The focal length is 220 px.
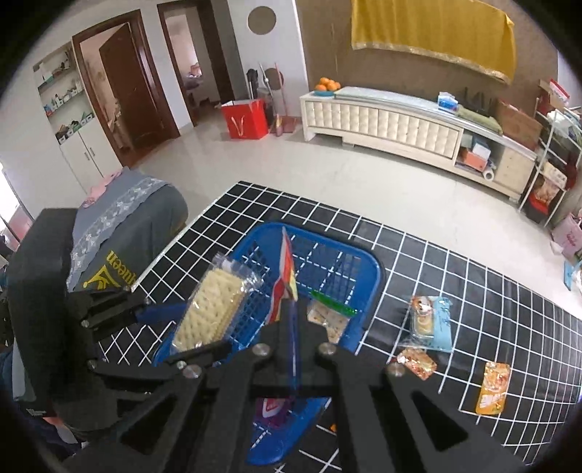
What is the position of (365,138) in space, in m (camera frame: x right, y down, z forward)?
(0.517, -0.761, 1.379)

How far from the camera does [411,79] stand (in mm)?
1090

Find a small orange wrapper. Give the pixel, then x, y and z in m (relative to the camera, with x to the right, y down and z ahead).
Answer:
(417, 362), at (0.187, 0.173, 0.263)

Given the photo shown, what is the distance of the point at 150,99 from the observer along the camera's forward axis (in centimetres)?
199.6

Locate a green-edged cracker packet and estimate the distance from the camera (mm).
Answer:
(327, 317), 292 mm

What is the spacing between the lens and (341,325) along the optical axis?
0.285 metres

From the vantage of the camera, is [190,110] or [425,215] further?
[190,110]

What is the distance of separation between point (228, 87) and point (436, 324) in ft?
12.719

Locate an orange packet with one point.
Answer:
(493, 389)

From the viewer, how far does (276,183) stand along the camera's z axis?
134.9 cm

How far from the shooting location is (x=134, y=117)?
2.273 meters

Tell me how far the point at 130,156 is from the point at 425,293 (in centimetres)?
381.5

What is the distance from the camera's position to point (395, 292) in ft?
1.137

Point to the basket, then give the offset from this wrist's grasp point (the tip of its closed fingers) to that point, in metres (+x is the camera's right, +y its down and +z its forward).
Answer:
(367, 277), offset (0.089, -0.001, 0.124)

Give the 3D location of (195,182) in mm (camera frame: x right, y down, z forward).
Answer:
(-739, -490, 1545)

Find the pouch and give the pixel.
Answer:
[286, 280]

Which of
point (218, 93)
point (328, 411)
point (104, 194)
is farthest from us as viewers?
point (218, 93)

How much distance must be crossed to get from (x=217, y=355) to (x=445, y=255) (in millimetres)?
432

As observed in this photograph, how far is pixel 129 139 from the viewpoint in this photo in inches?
103.17

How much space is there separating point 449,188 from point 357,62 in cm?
115.8

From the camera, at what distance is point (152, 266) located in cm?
46.0

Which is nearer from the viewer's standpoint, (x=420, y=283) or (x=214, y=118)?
(x=420, y=283)

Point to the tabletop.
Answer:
(473, 291)
